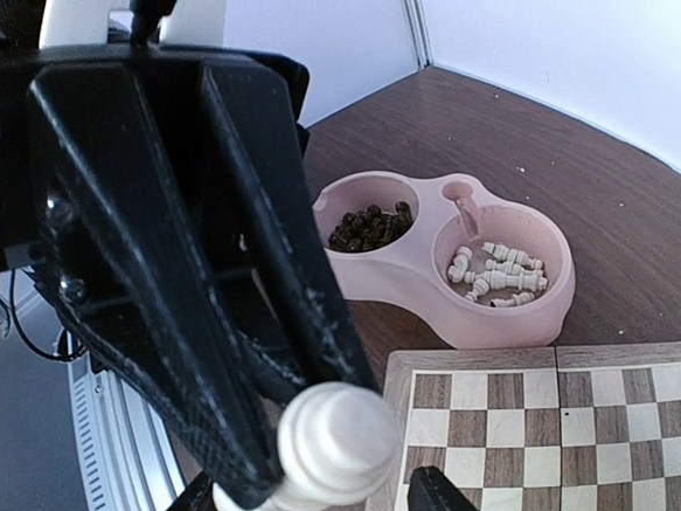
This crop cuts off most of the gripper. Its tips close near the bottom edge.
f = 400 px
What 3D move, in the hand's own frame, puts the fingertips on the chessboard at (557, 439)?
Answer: 17.9 cm to the right, 11.8 cm down, 10.8 cm forward
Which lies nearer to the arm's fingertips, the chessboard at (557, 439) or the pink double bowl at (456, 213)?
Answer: chessboard
